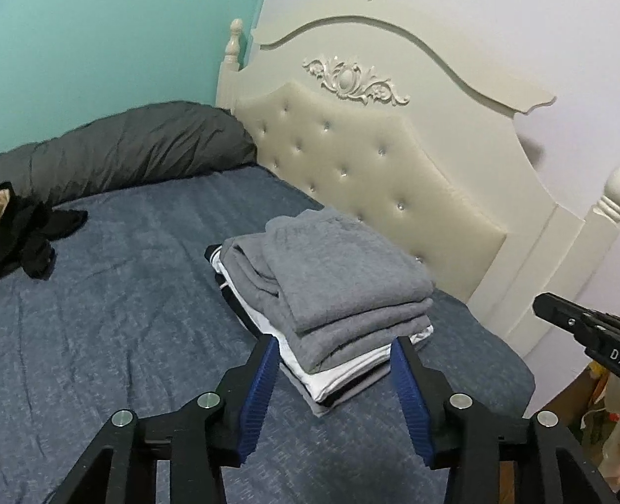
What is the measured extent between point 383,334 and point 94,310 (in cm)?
53.1

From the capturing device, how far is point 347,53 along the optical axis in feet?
2.206

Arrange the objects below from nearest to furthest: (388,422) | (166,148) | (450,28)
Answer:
(388,422) → (450,28) → (166,148)

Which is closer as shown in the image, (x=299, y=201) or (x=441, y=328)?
(x=441, y=328)

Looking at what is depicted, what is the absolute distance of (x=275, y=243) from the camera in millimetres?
444

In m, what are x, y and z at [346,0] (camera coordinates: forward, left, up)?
(0.606, -0.080, 0.669)

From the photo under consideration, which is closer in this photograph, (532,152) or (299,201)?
(532,152)

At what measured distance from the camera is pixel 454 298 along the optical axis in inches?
24.74

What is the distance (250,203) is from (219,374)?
0.528 metres

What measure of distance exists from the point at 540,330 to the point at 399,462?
42.3cm

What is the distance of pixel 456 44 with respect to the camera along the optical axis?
0.464m

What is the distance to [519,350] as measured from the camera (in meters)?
0.546

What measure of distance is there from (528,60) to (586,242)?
1.334 feet

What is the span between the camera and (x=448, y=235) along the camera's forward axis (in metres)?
0.610

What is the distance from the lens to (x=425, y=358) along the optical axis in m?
0.493

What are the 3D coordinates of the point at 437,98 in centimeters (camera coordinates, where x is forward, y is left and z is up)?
(54.8, -26.2, 32.9)

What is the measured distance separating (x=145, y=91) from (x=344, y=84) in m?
0.833

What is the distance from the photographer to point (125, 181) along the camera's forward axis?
80.2cm

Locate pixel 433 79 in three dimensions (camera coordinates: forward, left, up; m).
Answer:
(0.538, -0.254, 0.370)

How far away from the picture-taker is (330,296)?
35.0 centimetres

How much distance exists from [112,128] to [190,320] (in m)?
0.735

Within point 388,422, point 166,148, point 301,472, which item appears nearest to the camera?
point 301,472

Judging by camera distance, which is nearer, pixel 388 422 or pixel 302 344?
pixel 302 344
